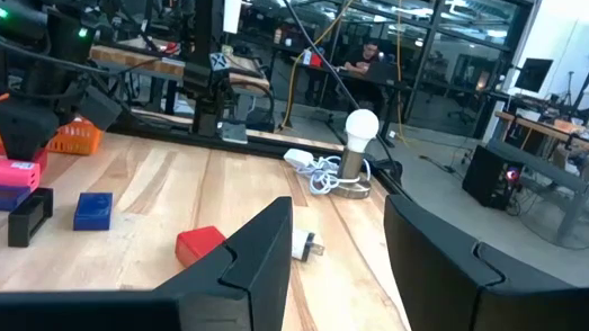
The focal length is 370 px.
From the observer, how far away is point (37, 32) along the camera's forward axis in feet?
1.318

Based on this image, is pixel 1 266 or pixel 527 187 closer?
pixel 1 266

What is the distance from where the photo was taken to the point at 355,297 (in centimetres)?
40.0

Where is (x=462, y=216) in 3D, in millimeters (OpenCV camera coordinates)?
(1356, 414, 2918)

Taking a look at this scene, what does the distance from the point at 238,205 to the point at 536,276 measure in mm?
506

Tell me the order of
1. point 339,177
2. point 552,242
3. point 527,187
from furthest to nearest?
point 527,187 > point 552,242 > point 339,177

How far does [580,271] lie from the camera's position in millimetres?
2422

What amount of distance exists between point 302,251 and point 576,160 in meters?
3.452

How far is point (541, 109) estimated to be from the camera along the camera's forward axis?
3.173 meters

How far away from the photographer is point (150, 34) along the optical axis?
7.406 ft

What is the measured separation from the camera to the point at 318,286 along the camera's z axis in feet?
1.337

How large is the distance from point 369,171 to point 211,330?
2.437ft

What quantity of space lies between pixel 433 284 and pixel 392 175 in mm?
743

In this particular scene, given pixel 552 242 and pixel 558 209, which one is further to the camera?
pixel 558 209

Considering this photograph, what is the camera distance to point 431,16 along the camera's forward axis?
4213mm

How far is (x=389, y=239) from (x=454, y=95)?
204.03 inches

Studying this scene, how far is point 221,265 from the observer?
68 mm

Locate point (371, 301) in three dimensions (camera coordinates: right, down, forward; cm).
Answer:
(8.3, 14.7, 39.9)

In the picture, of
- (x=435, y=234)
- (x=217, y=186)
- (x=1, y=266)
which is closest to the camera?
(x=435, y=234)

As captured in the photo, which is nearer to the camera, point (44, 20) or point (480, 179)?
point (44, 20)

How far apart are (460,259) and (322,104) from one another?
4506mm

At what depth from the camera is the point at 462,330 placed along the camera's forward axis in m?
0.065

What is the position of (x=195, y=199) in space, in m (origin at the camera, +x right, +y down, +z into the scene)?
(-0.141, 0.049, 0.538)
